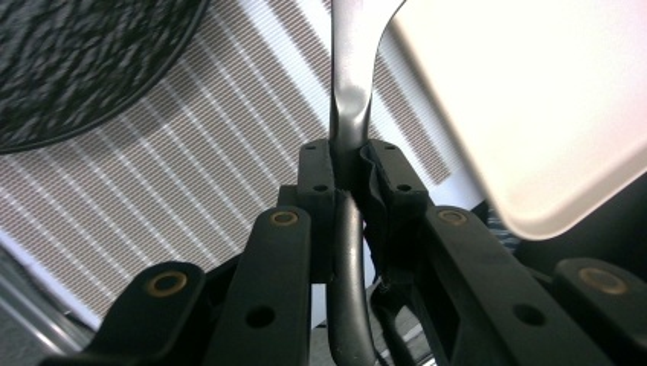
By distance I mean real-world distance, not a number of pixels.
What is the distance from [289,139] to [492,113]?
115 millimetres

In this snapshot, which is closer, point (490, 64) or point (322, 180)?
point (322, 180)

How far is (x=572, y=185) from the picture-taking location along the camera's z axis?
0.207 metres

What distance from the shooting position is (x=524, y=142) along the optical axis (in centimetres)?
19.5

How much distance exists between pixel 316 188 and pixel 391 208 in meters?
0.019

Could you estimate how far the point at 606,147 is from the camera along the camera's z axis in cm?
20.6

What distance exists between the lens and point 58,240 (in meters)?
0.161

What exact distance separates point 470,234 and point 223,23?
145 mm

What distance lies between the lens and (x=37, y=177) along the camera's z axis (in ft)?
0.507

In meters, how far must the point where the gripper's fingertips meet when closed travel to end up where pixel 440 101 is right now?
0.096

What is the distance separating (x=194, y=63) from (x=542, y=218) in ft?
0.720

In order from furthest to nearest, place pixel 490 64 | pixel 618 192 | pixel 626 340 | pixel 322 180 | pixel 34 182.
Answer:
pixel 618 192 > pixel 490 64 > pixel 34 182 > pixel 322 180 > pixel 626 340

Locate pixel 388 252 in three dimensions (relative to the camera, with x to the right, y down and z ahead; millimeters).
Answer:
(16, 17, 81)

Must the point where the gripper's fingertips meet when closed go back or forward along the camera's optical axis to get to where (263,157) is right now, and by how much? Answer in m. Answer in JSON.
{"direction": "forward", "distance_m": 0.060}

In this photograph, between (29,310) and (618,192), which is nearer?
(29,310)

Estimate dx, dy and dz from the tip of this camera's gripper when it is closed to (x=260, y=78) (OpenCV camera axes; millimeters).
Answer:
(-41, -54, 52)

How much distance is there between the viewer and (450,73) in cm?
17.8

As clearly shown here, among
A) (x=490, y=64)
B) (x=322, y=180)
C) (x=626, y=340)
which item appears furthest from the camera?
(x=490, y=64)

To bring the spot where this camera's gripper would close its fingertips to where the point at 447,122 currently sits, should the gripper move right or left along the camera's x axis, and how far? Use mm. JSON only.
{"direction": "right", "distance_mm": 58}

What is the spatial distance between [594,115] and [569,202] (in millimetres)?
55

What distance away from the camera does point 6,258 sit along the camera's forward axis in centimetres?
15.9

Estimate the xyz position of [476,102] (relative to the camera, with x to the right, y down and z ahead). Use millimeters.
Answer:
(85, -45, 184)

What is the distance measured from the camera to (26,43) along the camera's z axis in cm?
13.6

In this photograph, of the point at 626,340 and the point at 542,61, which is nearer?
the point at 626,340

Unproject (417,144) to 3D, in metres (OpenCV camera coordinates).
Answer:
(0.052, -0.022, 0.186)

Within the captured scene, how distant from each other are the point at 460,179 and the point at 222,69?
5.68 inches

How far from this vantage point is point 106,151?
158 millimetres
